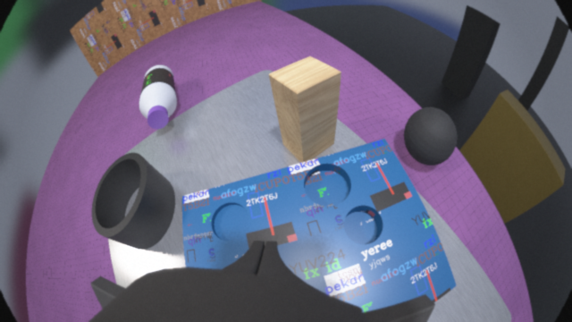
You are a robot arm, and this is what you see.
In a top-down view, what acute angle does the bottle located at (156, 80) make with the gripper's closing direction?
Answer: 61 deg
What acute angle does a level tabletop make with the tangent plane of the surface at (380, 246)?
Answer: 0 deg
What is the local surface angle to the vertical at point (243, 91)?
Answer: 90 deg
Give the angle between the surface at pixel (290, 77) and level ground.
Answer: 0 deg
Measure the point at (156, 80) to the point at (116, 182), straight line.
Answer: 16 centimetres
